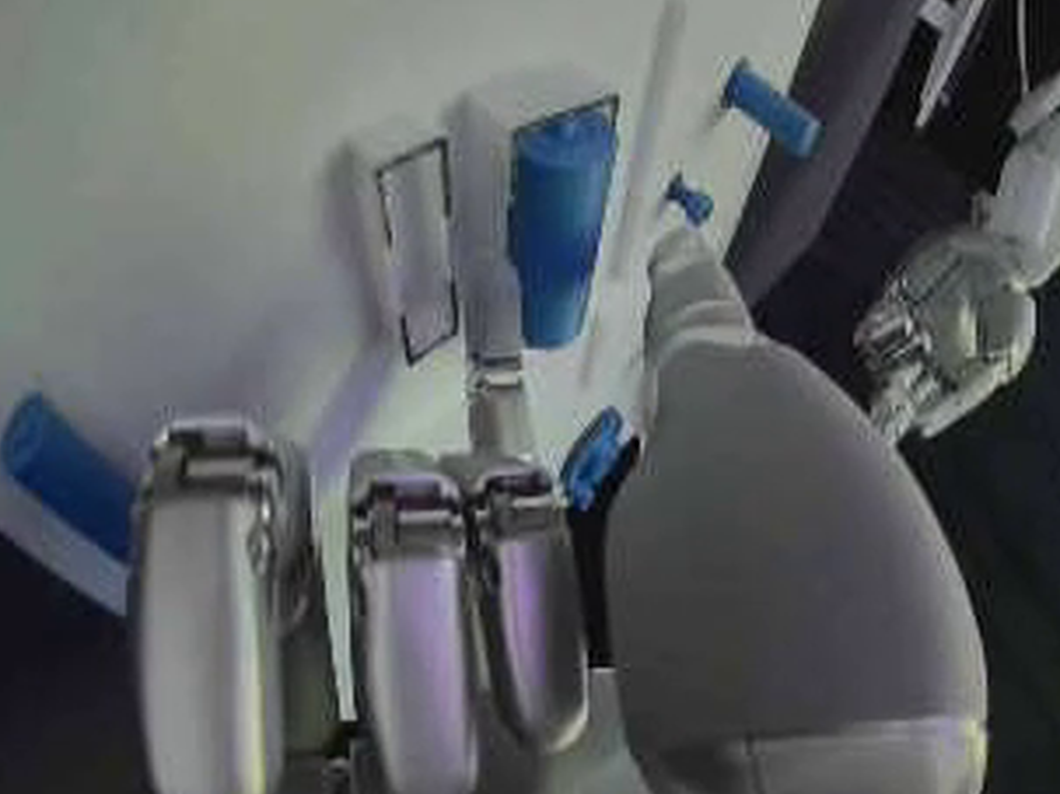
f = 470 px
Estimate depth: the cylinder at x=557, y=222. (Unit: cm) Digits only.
12.4

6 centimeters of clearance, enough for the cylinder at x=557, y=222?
yes

